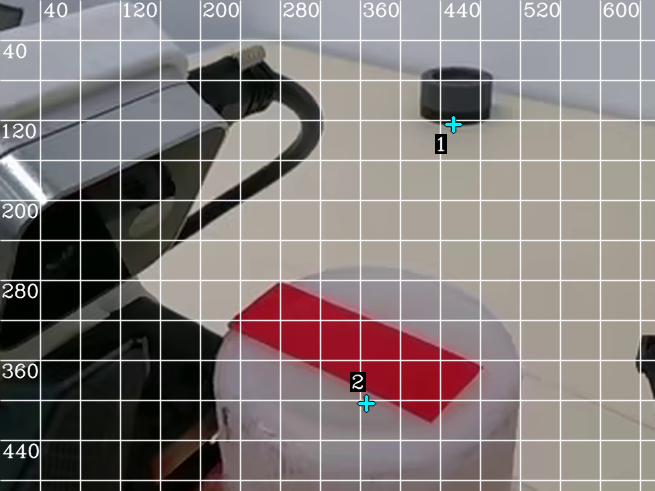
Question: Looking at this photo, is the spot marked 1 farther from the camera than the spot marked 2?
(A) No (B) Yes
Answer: B

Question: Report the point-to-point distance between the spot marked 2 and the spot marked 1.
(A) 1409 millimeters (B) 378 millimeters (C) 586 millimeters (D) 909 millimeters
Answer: C

